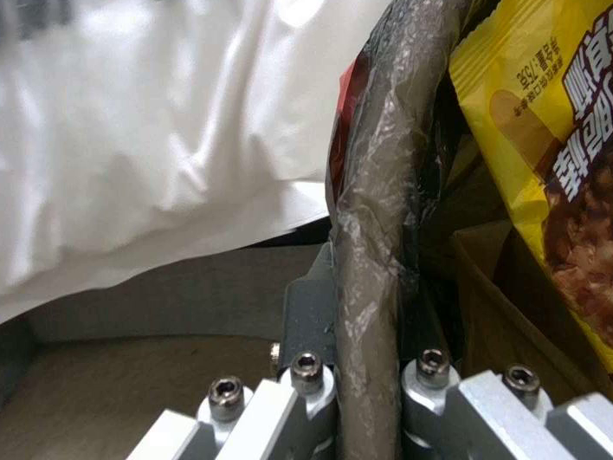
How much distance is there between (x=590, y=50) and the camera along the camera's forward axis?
0.116 m

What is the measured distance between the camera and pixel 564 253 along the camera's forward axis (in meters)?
0.135

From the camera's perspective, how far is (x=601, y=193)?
12.7cm

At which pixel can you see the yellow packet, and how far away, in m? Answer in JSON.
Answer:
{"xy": [611, 145], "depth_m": 0.121}

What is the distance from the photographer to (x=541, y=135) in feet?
0.422

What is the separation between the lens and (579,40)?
117mm

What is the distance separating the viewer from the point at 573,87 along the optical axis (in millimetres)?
121
